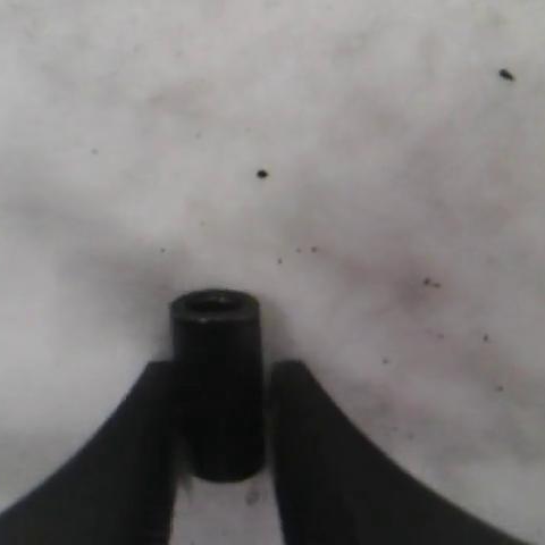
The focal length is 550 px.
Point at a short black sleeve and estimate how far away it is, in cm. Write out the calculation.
Pixel: (216, 334)
Edge pixels: (213, 290), (225, 480)
Apparent size = sqrt((225 - 213)^2 + (480 - 290)^2) = 190 px
Physical size ≈ 3.7 cm
Depth = focal length * physical size / apparent size = 550 * 3.7 / 190 = 10.7 cm
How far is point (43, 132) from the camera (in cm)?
11.1
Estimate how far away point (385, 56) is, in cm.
10.5
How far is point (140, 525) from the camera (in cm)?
6.9
